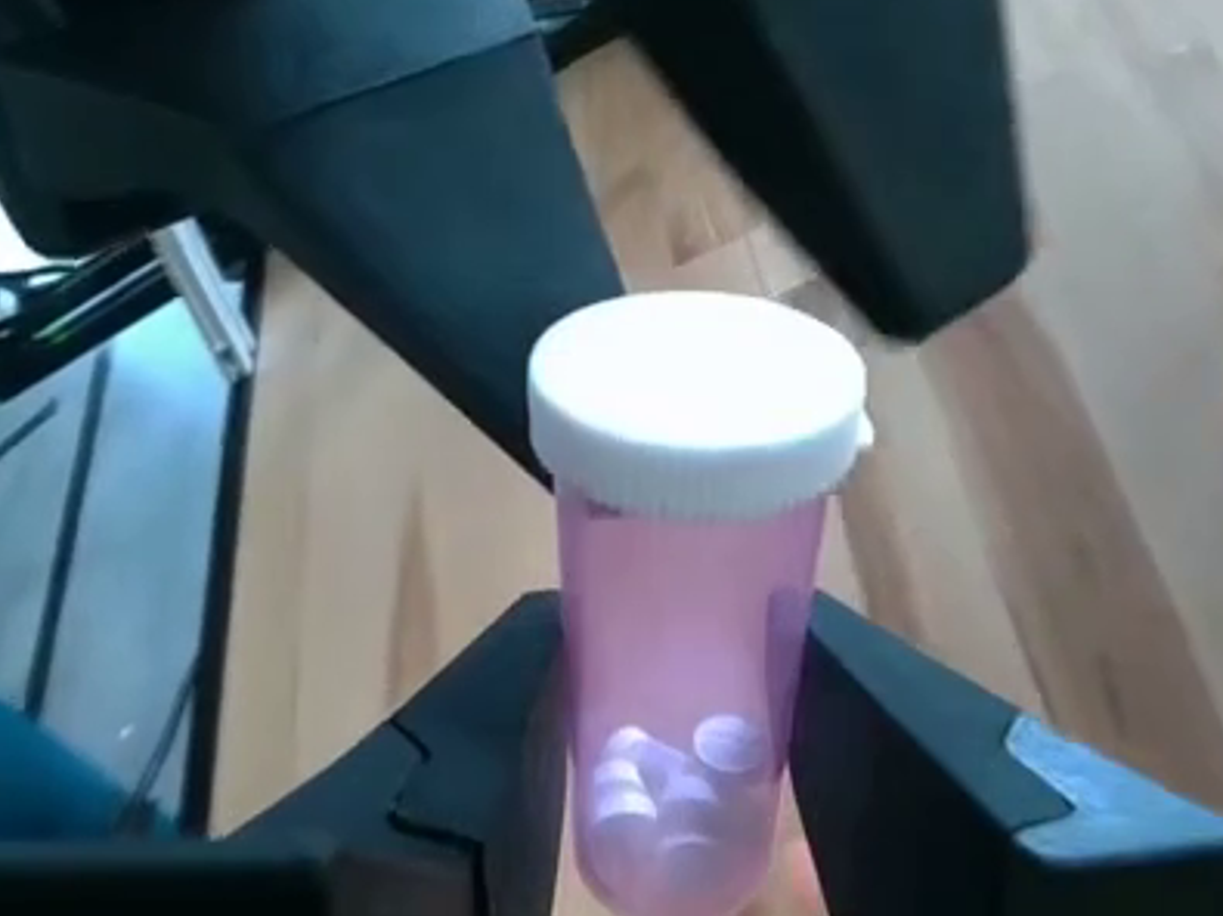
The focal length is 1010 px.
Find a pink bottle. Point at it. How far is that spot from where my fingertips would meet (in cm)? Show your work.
Where the fingertips would meet: pixel (687, 630), depth ~ 10.9 cm
Pink bottle: pixel (698, 385), depth ~ 7.9 cm
Ahead = object depth - fingertip depth = 7.9 - 10.9 = -3.0 cm
Right of the fingertips ~ -0.2 cm
Down from the fingertips ~ -2.4 cm
Total distance = sqrt(ahead**2 + right**2 + down**2) = sqrt((-3.0)**2 + (-0.2)**2 + (-2.4)**2) = 3.8 cm
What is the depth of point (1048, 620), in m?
0.31
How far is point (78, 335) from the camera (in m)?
0.72
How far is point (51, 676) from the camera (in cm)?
196.2
